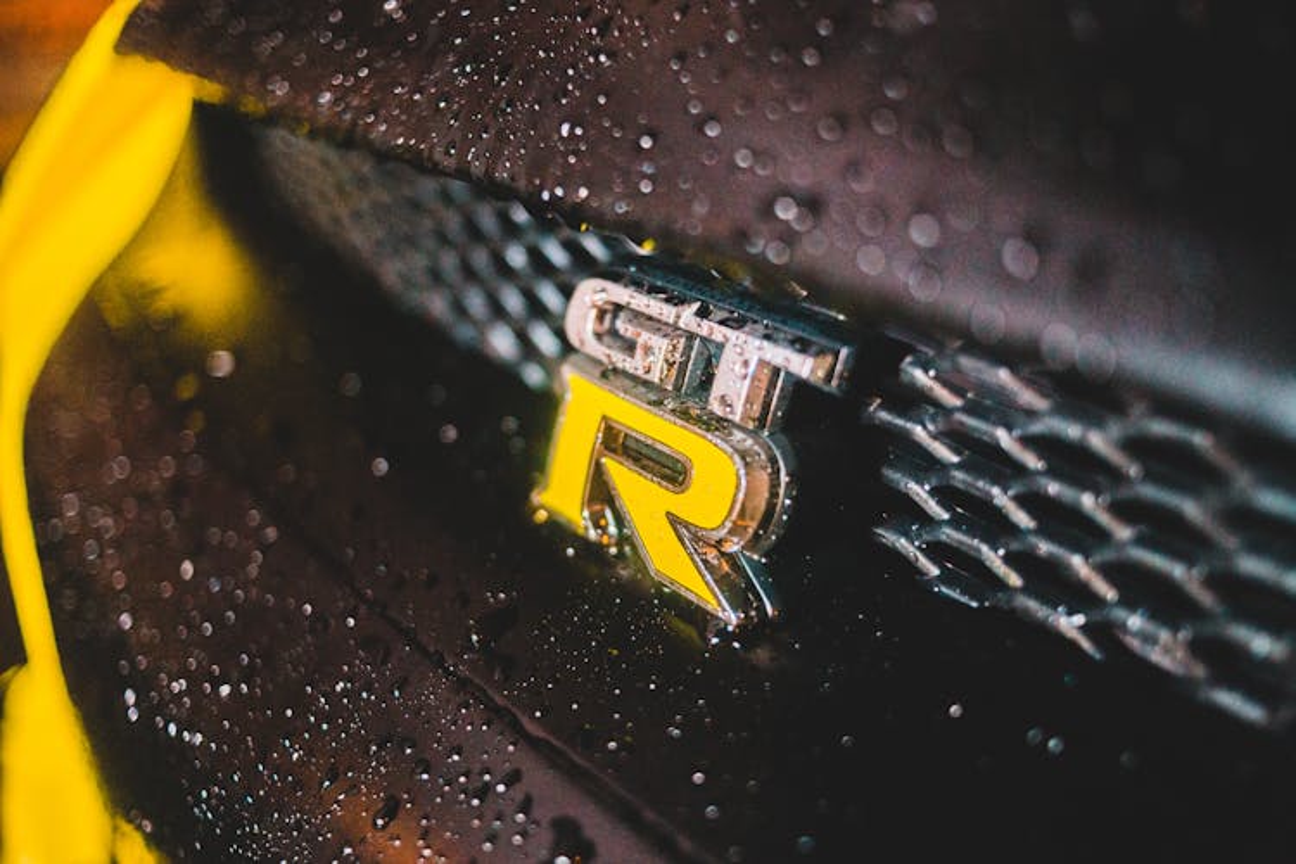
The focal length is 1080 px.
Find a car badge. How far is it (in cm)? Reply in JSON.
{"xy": [685, 429], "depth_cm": 28.0}
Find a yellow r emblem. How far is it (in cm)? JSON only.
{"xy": [667, 484], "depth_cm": 28.8}
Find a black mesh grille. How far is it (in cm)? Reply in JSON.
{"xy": [444, 249], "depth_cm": 38.0}
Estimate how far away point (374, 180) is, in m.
0.369
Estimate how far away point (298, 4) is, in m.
0.319
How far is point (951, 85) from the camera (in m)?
0.207
